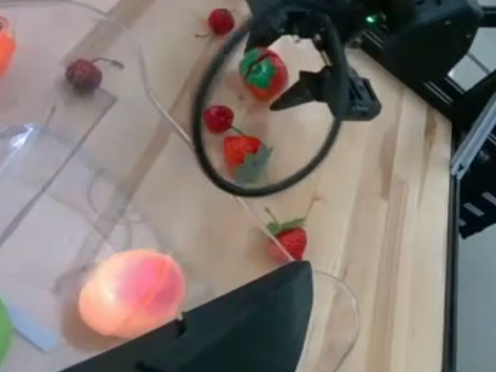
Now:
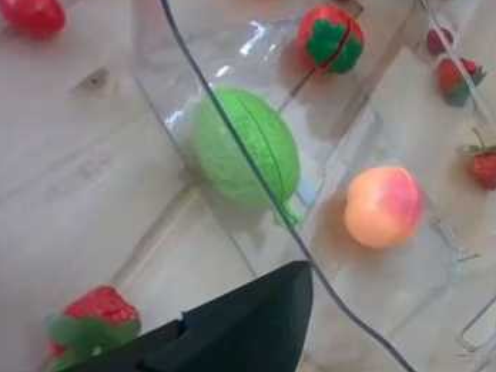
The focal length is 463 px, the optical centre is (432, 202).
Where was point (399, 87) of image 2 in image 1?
[172, 178]
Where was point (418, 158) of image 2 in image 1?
[201, 253]
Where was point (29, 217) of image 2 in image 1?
out of view
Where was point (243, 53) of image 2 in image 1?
out of view
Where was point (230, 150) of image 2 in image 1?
out of view
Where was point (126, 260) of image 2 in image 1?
out of view
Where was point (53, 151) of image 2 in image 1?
out of view
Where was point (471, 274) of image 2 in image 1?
hidden
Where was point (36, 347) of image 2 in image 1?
out of view
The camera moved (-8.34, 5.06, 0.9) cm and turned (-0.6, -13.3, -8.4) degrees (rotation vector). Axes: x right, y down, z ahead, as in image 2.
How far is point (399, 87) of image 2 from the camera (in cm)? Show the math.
Match in image 1: (172, 178)
Lens distortion: small
With the camera's turn undone = (172, 178) rotated by (0.6, 13.3, 8.4) degrees = (304, 149)
Parallax in x = 304 − 399 = -95 px
Pixels from centre = 304 − 432 = -128 px
Depth = (focal length × move right − pixels from centre × move ahead) ÷ parallax = (463 × (-8.34) − (-128) × 0.9) ÷ (-95) = (-3861.42 − (-115.2)) ÷ (-95) = -3746.22 ÷ (-95) = 39.4 cm
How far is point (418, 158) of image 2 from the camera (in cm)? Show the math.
Match in image 1: (201, 253)
Lens distortion: small
With the camera's turn undone = (201, 253) rotated by (0.6, 13.3, 8.4) degrees = (319, 220)
Parallax in x = 319 − 418 = -99 px
Pixels from centre = 319 − 432 = -113 px
Depth = (focal length × move right − pixels from centre × move ahead) ÷ parallax = (463 × (-8.34) − (-113) × 0.9) ÷ (-99) = (-3861.42 − (-101.7)) ÷ (-99) = -3759.72 ÷ (-99) = 38.0 cm
